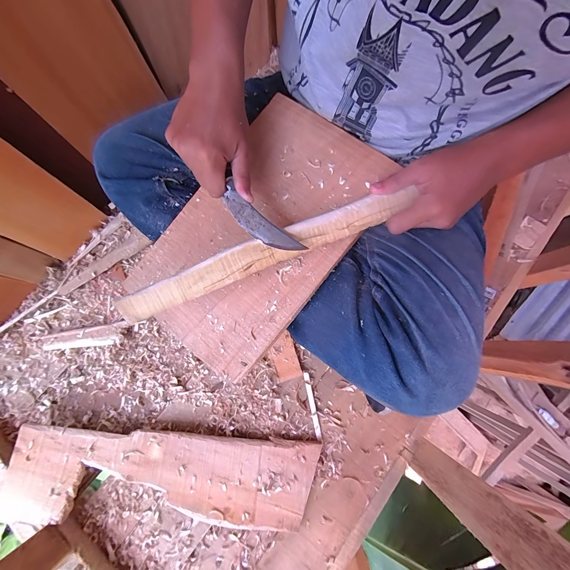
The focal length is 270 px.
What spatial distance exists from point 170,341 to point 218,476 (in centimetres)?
23.2

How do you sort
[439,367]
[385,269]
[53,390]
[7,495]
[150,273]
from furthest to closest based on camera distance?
1. [53,390]
2. [7,495]
3. [150,273]
4. [385,269]
5. [439,367]

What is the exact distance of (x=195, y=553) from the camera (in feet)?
1.341

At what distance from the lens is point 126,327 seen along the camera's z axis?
478 mm

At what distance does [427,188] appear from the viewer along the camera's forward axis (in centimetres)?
27.8

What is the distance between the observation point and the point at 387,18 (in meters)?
0.198

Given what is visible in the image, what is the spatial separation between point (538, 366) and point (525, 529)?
196 millimetres

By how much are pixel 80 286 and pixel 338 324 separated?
0.480m

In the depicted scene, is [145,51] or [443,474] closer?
[443,474]

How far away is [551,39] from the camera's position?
0.163m

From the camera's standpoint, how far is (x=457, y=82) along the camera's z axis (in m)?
0.221

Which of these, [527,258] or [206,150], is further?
[527,258]

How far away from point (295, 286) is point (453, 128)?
0.236m

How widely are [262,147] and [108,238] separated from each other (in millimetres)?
367

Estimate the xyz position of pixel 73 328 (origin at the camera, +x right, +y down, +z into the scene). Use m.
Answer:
(-0.384, 0.079, 0.482)

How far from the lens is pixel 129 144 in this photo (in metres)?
0.343

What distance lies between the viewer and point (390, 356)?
0.256 meters

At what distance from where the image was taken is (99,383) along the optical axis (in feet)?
1.538

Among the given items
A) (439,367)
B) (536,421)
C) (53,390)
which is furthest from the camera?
(536,421)

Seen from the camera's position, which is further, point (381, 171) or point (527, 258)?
point (527, 258)

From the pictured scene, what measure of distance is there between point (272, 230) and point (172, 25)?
16.44 inches

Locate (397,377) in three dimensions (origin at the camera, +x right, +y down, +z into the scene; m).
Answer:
(0.106, 0.088, 0.252)

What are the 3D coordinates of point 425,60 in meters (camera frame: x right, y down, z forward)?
(0.114, -0.182, 0.216)
